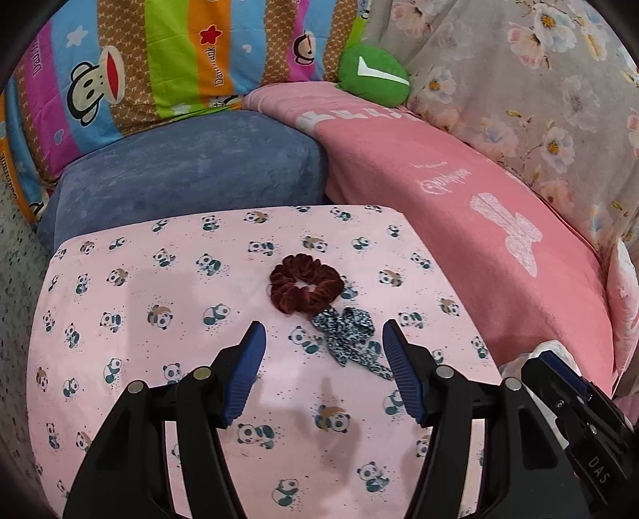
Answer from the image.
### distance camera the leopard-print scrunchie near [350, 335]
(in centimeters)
Around 24.4 centimeters.

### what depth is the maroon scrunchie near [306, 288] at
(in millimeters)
Close to 260 millimeters.

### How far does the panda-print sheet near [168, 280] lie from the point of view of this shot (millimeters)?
Looks like 255 millimeters.

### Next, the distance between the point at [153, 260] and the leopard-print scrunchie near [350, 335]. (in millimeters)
approx 265 millimeters

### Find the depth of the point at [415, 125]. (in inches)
I'd say 30.1 inches.

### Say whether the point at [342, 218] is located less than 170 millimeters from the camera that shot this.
No

